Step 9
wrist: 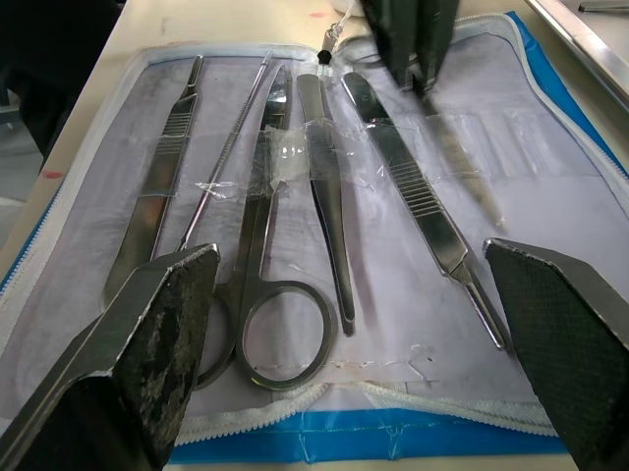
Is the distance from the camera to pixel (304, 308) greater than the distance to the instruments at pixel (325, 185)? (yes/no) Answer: no
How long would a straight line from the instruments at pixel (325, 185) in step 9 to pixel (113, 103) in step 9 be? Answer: 4.1 in
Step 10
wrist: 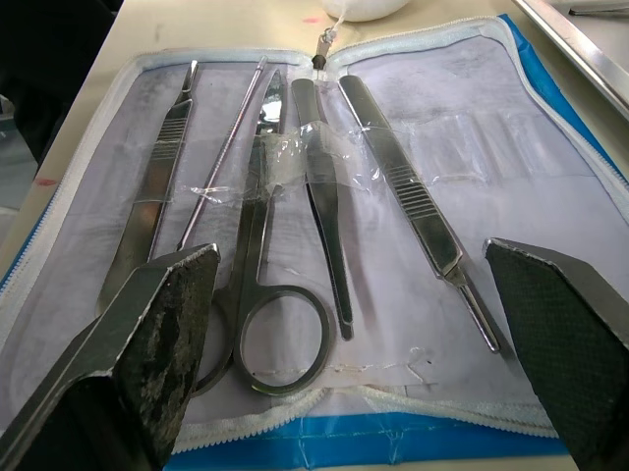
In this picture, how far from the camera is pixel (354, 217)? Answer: 4.3 in
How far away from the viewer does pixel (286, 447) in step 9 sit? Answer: 3.0 in
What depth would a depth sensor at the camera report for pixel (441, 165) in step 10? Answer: 4.6 in
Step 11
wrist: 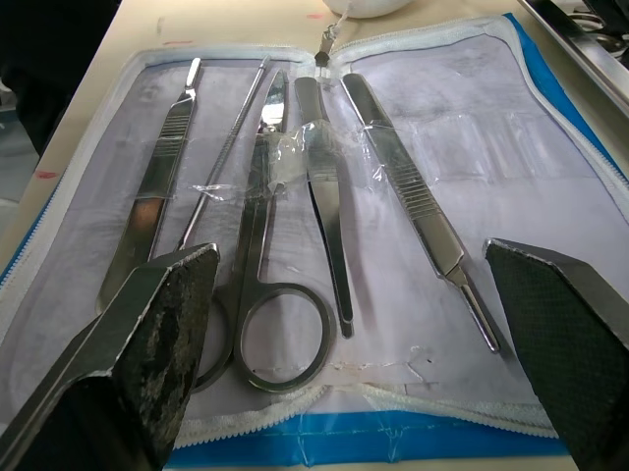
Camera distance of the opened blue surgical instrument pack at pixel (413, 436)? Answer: 3.0 in
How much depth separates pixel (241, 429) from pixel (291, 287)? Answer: 0.8 in
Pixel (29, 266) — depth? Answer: 4.2 in
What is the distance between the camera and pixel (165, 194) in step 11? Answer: 4.8 in
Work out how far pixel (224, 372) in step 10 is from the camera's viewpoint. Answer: 3.4 in
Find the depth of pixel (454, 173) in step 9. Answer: 4.6 in
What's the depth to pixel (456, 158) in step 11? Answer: 4.6 in
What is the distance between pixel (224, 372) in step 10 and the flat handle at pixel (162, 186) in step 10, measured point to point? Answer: 2.6 in
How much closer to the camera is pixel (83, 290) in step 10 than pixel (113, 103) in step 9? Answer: 2.2 in
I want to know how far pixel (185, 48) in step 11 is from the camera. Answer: 7.0 in
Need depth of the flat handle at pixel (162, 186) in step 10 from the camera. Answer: 4.9 in
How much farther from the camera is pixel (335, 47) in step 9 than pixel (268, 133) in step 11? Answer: 1.3 in
